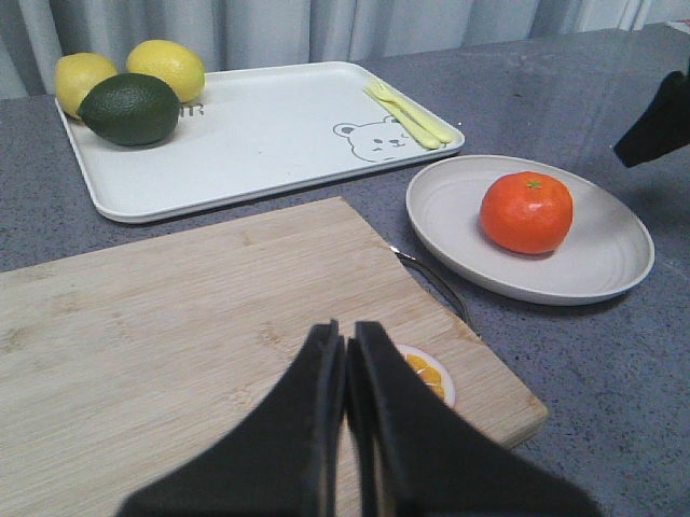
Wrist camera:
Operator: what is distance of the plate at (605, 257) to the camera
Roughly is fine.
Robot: 17 in
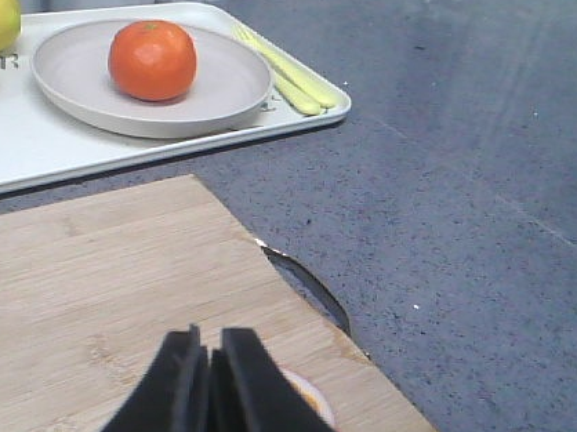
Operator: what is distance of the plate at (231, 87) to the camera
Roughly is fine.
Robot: 24 in
